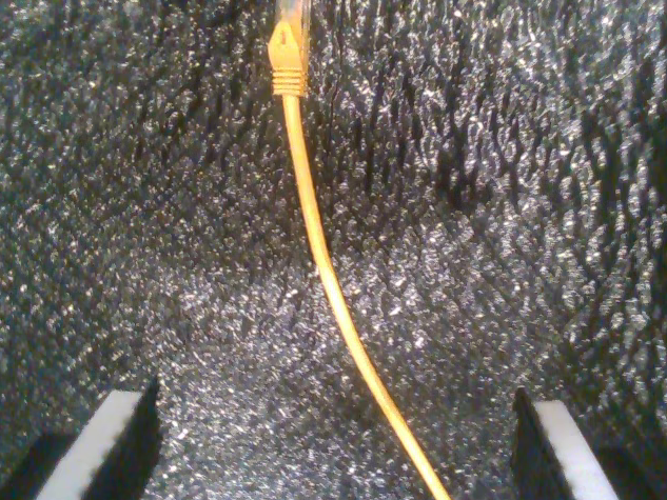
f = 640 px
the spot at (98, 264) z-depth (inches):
10.1
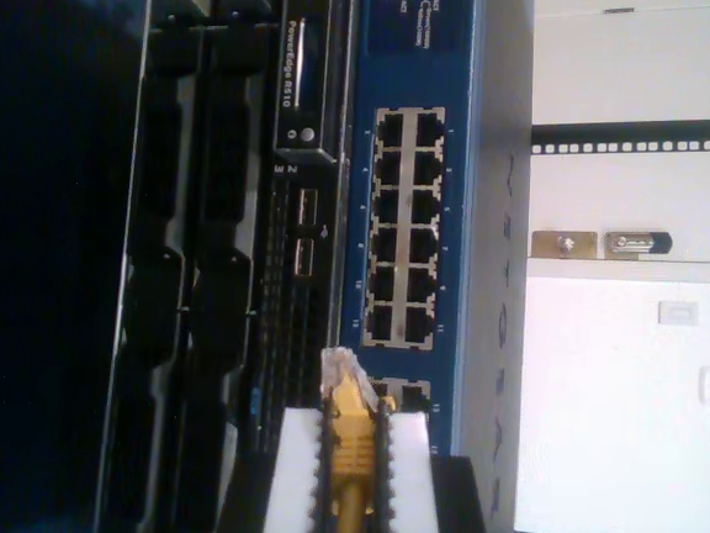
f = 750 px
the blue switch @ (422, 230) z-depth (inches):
10.6
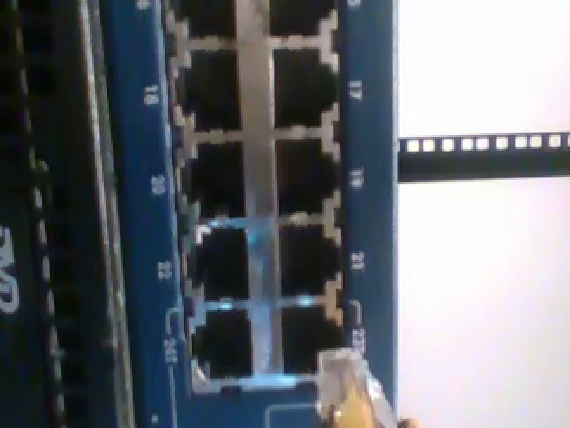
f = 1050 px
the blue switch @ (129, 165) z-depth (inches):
6.5
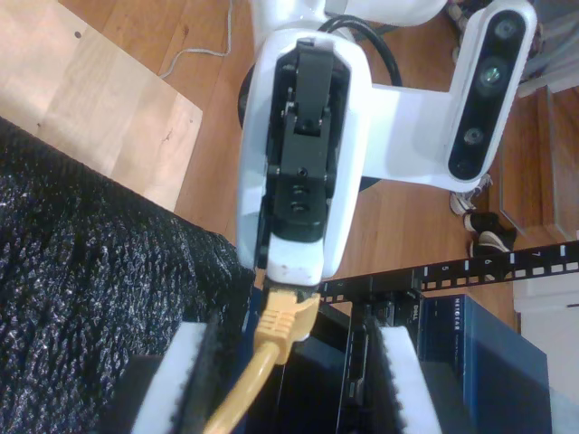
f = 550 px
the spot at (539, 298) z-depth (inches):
111.5
